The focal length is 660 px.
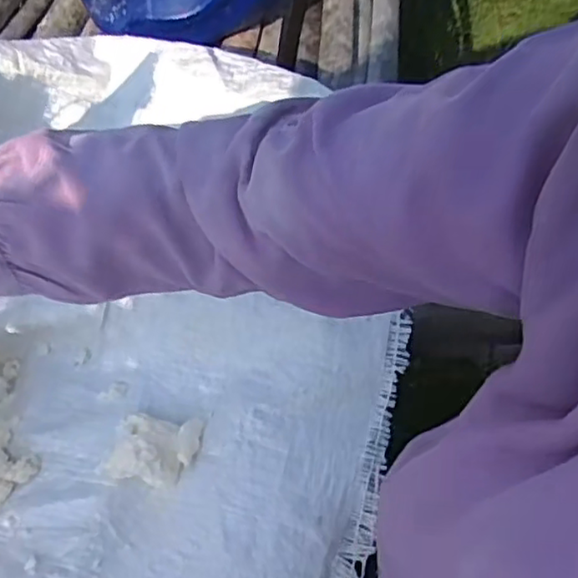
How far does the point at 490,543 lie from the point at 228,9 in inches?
27.46

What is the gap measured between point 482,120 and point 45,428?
0.440 meters

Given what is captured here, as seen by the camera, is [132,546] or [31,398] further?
[31,398]

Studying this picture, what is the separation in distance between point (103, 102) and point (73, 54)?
0.058 m

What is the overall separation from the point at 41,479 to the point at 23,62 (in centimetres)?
41.1

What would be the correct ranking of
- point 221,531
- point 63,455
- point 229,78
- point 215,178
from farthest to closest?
point 229,78
point 63,455
point 221,531
point 215,178

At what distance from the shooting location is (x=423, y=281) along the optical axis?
27.2cm

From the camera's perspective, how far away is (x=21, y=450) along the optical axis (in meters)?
0.528

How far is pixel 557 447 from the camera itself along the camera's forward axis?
224 millimetres

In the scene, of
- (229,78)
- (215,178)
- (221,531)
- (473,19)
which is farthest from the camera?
(473,19)

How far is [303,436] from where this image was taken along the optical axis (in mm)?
500

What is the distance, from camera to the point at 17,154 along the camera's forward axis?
346 mm

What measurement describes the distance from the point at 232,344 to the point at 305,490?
0.436 feet

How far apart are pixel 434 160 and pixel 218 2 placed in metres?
0.606

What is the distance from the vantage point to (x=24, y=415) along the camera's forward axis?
21.08 inches

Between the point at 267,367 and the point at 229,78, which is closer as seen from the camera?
the point at 267,367

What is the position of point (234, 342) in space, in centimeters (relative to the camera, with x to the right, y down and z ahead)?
(-4.5, 4.4, 54.6)

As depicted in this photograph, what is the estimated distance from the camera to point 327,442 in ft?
1.642

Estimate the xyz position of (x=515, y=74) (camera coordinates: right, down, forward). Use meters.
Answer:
(0.078, -0.073, 0.228)

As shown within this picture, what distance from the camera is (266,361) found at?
0.533m

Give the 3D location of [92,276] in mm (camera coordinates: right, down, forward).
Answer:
(-108, -7, 361)

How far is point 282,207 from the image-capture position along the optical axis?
0.291 m

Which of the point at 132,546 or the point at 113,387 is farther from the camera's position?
the point at 113,387
